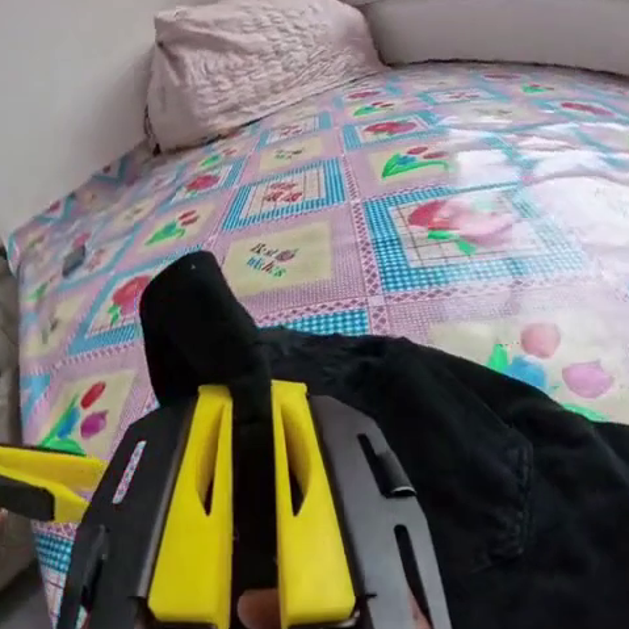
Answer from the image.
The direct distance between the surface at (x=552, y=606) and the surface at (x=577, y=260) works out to 0.42m.
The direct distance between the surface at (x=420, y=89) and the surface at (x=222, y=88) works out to 0.87m.
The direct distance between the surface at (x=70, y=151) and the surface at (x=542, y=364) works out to 2.34m.
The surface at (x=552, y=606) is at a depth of 0.18m.
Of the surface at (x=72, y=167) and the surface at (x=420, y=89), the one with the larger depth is the surface at (x=72, y=167).
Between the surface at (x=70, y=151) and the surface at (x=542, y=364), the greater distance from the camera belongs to the surface at (x=70, y=151).
